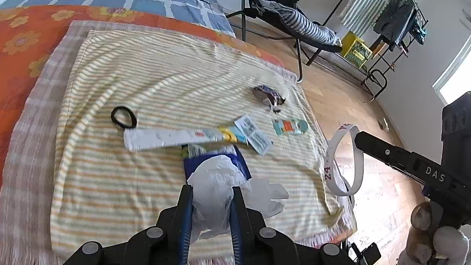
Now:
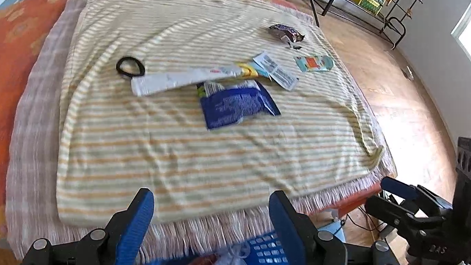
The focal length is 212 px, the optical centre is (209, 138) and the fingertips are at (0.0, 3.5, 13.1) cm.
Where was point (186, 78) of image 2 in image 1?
[173, 139]
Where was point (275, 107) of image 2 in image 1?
[247, 171]
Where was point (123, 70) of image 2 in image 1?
[117, 120]
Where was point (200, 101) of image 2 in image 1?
[183, 161]
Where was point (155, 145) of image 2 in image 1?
[141, 197]
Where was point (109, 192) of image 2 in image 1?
[99, 233]
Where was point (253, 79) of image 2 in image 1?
[232, 144]
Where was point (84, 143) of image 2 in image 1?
[78, 186]
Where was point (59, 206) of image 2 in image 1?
[52, 238]
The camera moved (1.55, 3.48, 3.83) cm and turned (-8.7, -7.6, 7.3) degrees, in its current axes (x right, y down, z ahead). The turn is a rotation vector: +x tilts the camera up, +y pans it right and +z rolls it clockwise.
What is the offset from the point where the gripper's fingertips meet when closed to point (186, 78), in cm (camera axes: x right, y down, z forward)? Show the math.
Same point in image 1: (173, 139)
Lens distortion: small
Without the rotation = (173, 139) rotated by (8.7, 7.6, -7.3) degrees = (200, 110)
Disparity in y = 110 − 78 = 32 px
Pixels from centre = 110 − 138 = -28 px
Depth = (focal length × move down − pixels from centre × move ahead) ÷ disparity = (212 × 3.48 − (-28) × 3.83) ÷ 32 = (737.76 − (-107.24)) ÷ 32 = 845 ÷ 32 = 26.4 cm
Right of the camera ≈ -2.9 cm
Down from the camera ≈ -7.8 cm
Offset = (right, down, depth) − fingertips = (-2.9, -7.8, 26.4) − (0.0, 3.5, 13.1) = (-2.9, -11.3, 13.3) cm
Between the fingers? no
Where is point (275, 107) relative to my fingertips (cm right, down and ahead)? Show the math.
Same point in image 1: (247, 171)
Lens distortion: too large to triangulate
Depth ≈ 26.9 cm
Right of the camera ≈ 8.8 cm
Down from the camera ≈ -4.2 cm
Offset = (right, down, depth) − fingertips = (8.8, -4.2, 26.9) − (0.0, 3.5, 13.1) = (8.8, -7.7, 13.8) cm
Between the fingers? no
